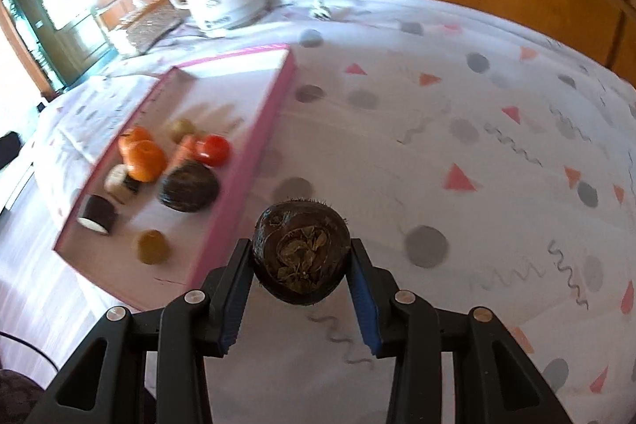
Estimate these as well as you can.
At what distance from the camera does the dark round fruit at (300, 250) appear?
A: 19.0 cm
B: 5.5 cm
C: 35.4 cm
D: 10.2 cm
D: 10.2 cm

will need to grip the dark round fruit at (300, 250), how wide is it
A: 2.6 cm
B: 8.4 cm
C: 3.9 cm
D: 5.7 cm
C: 3.9 cm

In the actual world, the pink-rimmed shallow tray at (232, 95) is how far from the small round orange tangerine at (144, 158)?
A: 46.5 cm
B: 12.7 cm
C: 88.9 cm
D: 24.4 cm
B: 12.7 cm

